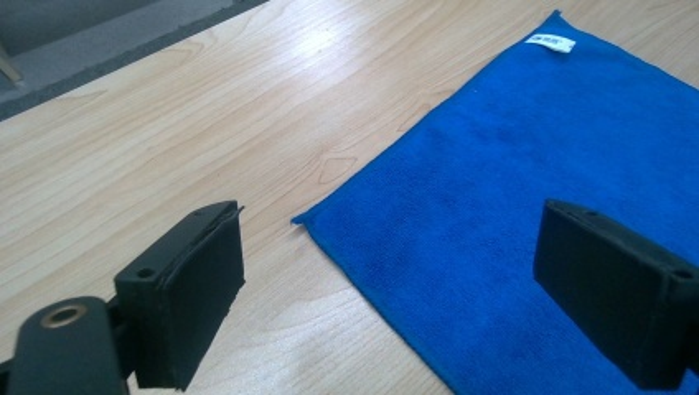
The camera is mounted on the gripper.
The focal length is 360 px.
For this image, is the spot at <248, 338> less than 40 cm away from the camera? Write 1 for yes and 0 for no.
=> 1
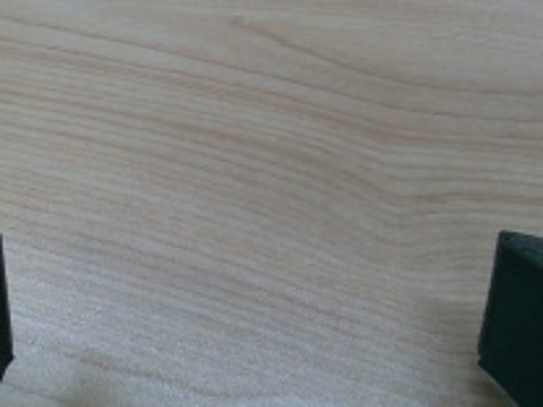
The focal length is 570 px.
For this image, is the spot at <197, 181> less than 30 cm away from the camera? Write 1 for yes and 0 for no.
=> 1
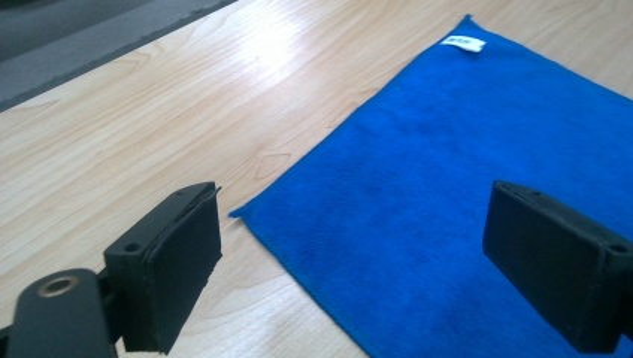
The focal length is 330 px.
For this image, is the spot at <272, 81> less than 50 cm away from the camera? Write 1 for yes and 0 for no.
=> 1
